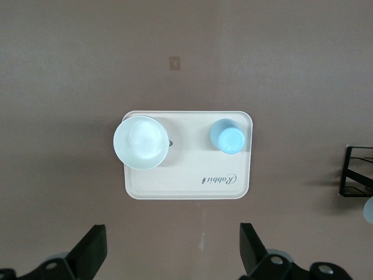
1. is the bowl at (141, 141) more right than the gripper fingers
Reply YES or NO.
NO
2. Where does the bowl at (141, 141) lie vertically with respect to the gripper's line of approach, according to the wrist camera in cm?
3.2 cm up
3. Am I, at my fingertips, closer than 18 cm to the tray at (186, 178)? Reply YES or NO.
NO
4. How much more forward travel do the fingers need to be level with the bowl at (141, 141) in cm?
36.5 cm
